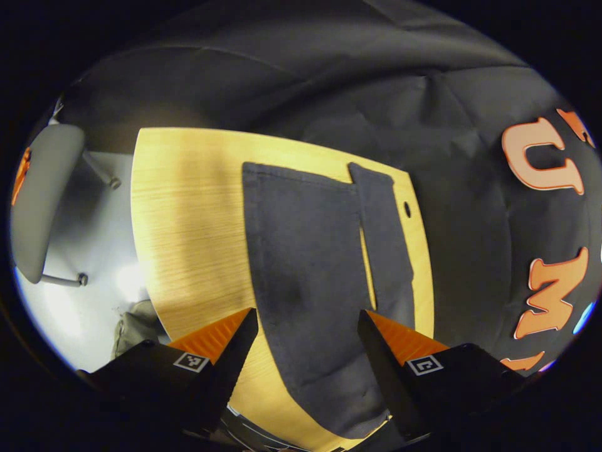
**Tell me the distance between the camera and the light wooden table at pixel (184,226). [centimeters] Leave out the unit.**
18.9

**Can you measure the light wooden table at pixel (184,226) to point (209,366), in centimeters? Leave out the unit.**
16.7

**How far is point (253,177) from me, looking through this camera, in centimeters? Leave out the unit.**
25.7

